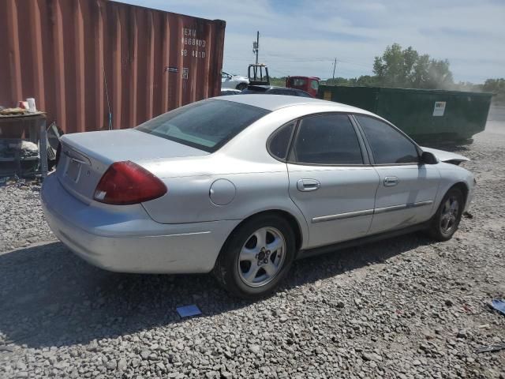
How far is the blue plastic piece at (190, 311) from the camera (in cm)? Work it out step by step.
Edge pixels: (177, 313), (200, 309)
Real span: about 16.5 cm
Apparent span = sqrt((200 - 177)^2 + (313 - 309)^2) = 23 px
Focal length: about 440 px
Distance from the camera = focal length * real span / apparent span = 440 * 16.5 / 23 = 315.7 cm
